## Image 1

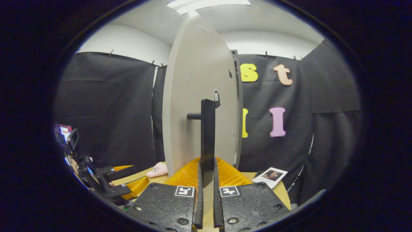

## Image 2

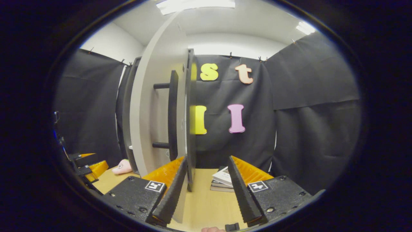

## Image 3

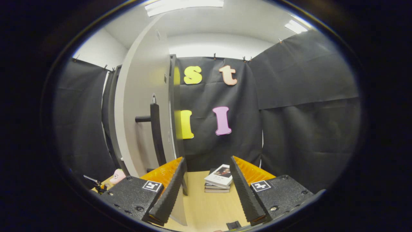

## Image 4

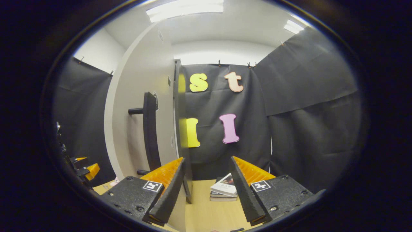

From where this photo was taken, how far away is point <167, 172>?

around 9.9 cm

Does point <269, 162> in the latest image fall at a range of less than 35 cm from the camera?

no

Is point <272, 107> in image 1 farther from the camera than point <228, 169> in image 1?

yes

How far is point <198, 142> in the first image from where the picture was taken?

around 15.7 cm

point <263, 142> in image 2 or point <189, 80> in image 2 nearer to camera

point <189, 80> in image 2

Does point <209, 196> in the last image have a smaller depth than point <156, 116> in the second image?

no

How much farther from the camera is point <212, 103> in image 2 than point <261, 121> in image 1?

13.2 cm

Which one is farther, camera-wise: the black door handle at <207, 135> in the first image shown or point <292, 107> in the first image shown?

point <292, 107> in the first image shown

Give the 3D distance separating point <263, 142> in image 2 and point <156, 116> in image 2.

around 97.8 cm

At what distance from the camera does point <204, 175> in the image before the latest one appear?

around 75.4 cm

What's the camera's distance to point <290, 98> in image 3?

around 58.8 cm

